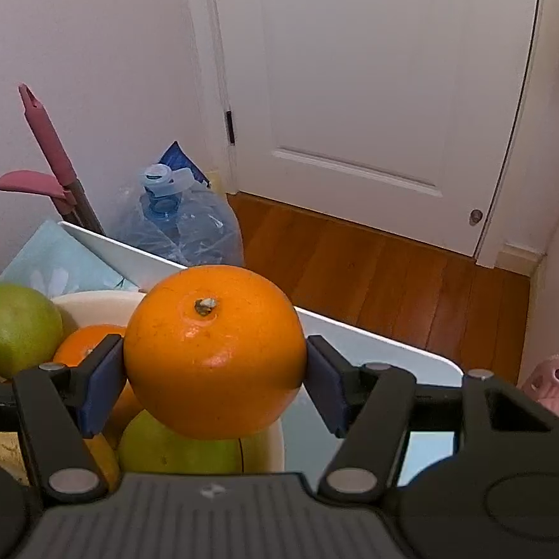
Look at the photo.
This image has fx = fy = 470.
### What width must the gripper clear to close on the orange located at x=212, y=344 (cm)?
4.8 centimeters

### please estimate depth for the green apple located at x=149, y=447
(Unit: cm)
17.7 centimeters

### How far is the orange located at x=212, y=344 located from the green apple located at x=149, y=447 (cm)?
9.1 centimeters

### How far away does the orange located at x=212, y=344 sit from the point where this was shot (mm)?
113 millimeters

